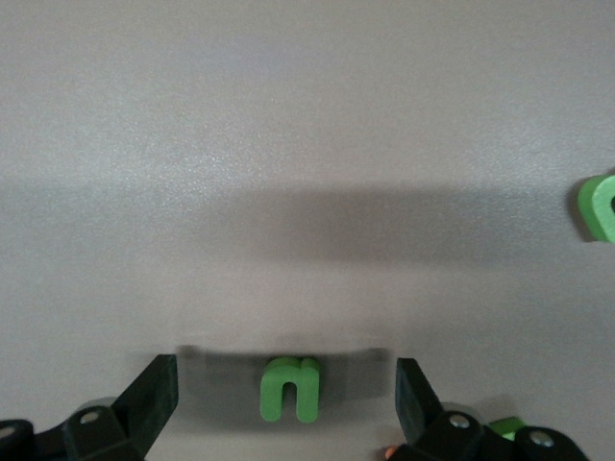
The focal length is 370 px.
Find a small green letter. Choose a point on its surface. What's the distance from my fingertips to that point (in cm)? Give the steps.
Where the fingertips would meet: at (287, 375), depth ≈ 16.4 cm
Small green letter: at (597, 194), depth ≈ 13.9 cm
Ahead = object depth − fingertip depth = 13.9 − 16.4 = -2.5 cm
Right of the fingertips ≈ 11.8 cm
Down from the fingertips ≈ -7.7 cm
Total distance = √(ahead² + right² + down²) = √((-2.5)² + 11.8² + (-7.7)²) = 14.3 cm
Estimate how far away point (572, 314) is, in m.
0.153
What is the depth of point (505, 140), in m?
0.146
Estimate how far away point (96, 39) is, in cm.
14.2
